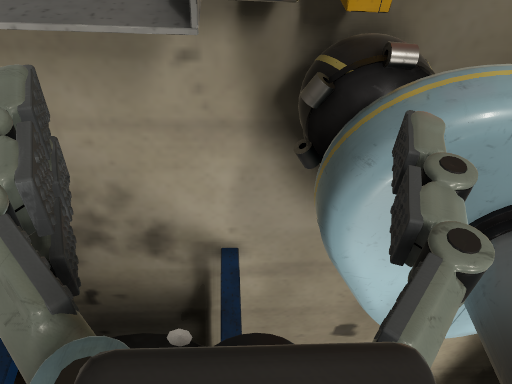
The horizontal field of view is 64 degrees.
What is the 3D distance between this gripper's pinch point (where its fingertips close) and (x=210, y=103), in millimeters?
517

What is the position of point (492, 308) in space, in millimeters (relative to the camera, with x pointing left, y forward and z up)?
(-254, 444, -125)

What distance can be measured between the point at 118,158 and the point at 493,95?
56.5 centimetres

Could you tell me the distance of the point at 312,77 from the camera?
517 millimetres

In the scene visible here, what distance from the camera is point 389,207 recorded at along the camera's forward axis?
1.472 feet

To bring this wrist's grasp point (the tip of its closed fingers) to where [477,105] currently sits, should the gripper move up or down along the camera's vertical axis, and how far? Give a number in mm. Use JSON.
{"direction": "up", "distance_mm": 57}

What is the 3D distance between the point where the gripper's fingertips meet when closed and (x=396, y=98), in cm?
32.2

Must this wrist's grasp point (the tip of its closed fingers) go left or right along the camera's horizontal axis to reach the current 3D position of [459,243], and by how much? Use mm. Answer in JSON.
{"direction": "right", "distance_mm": 56}

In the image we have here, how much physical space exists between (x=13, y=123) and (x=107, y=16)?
0.896ft

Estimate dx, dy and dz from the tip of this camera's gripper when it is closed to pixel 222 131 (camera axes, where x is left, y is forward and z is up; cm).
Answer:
(4.7, 54.0, 7.8)

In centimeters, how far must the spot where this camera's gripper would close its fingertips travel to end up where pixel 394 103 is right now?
31.7

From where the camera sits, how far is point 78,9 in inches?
13.72

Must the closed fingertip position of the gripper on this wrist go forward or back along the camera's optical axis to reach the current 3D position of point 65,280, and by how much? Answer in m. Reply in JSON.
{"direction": "back", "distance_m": 0.033}

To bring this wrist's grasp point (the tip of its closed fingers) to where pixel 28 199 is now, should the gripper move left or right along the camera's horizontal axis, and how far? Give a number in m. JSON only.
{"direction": "left", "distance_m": 0.041}

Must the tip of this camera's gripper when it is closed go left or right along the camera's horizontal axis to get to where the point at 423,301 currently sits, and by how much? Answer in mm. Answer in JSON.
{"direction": "right", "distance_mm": 43}

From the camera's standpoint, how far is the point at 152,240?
87.8 centimetres

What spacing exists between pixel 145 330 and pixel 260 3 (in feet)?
3.107

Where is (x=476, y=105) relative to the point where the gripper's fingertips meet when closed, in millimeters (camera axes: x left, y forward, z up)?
(-211, 234, 57)

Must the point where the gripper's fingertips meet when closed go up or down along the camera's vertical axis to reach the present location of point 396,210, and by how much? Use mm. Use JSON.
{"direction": "down", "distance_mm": 28}

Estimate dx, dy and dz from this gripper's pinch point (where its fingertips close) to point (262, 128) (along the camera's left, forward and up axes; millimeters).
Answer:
(-19, 541, 83)
